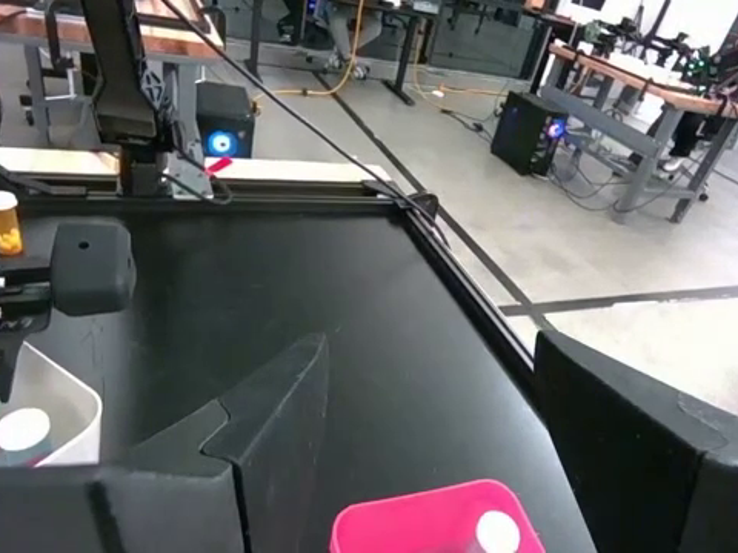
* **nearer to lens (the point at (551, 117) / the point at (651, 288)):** the point at (651, 288)
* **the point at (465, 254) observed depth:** 2.32 m
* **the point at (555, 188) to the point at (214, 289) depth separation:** 2.68 m
